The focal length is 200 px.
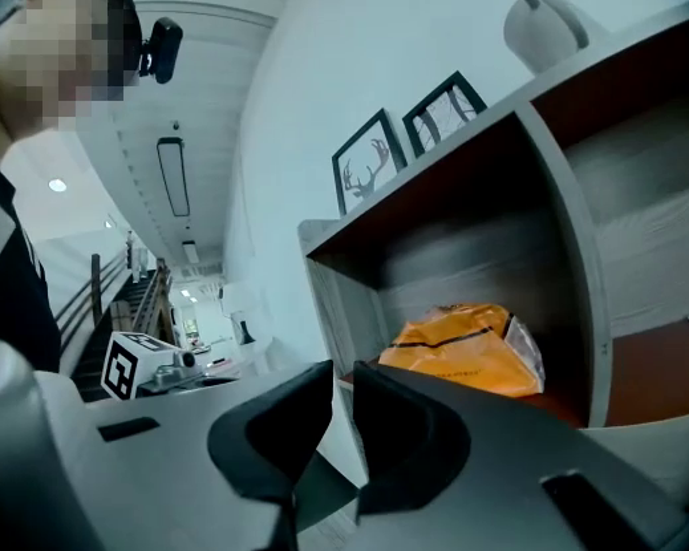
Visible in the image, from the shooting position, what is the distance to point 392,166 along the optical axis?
280 mm

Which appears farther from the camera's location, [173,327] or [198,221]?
[173,327]

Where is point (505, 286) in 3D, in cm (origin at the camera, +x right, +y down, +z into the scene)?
(19.4, 1.5, 20.5)

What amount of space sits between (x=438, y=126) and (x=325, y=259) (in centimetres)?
26.4

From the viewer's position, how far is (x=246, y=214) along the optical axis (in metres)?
1.31

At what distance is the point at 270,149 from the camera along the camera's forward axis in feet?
2.54

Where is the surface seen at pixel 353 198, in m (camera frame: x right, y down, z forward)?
(0.017, -0.140, 0.349)

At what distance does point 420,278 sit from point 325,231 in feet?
0.54

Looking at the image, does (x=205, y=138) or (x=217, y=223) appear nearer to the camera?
(x=205, y=138)

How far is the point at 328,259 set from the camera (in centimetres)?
34.1

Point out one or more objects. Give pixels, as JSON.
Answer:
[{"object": "pack", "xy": [462, 348]}]

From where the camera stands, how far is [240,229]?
154.7 centimetres

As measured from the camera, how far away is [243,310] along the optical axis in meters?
1.12

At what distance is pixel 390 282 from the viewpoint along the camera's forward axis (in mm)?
358

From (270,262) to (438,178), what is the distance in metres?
0.91

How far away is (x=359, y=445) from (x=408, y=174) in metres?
0.40

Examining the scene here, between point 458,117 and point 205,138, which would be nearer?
point 458,117

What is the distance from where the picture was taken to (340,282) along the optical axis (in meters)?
0.35
